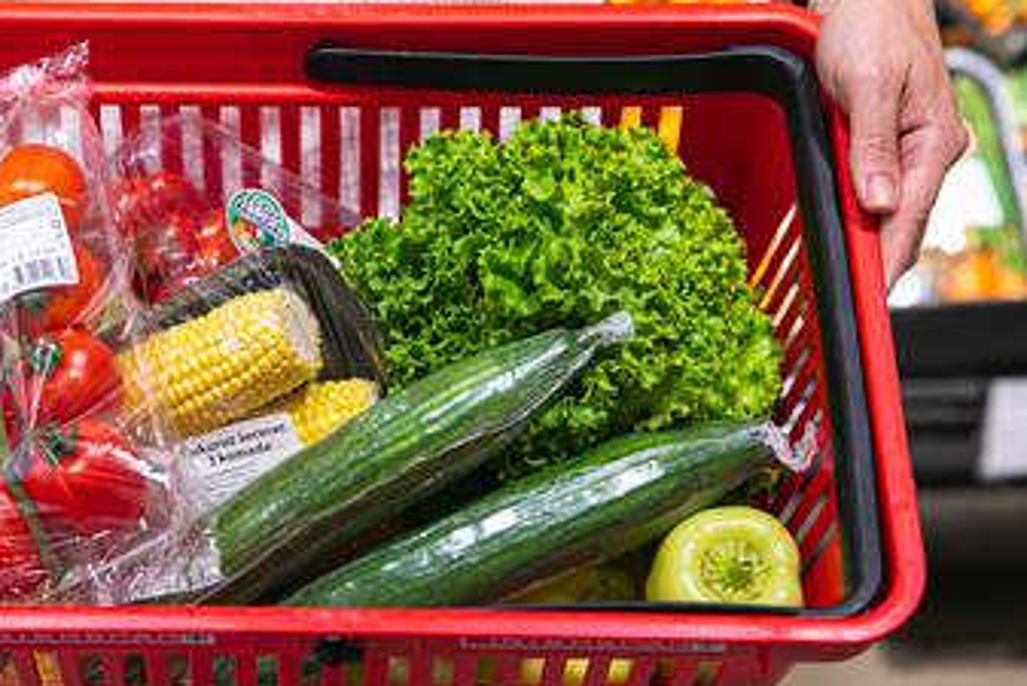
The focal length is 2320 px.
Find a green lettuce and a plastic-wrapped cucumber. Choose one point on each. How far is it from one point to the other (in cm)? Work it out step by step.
Green lettuce: pixel (571, 272), depth ~ 91.7 cm
Plastic-wrapped cucumber: pixel (556, 516), depth ~ 87.4 cm
Difference in the image plane ~ 9.5 cm
Depth difference = 91.7 - 87.4 = 4.3 cm
Straight-line distance = sqrt(difference in the image plane**2 + depth difference**2) = sqrt(9.5**2 + 4.3**2) = 10.4 cm
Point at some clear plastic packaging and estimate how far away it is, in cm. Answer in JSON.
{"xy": [22, 346], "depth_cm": 88.3}
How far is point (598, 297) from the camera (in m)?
0.918
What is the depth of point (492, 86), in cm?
97.4
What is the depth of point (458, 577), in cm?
86.6
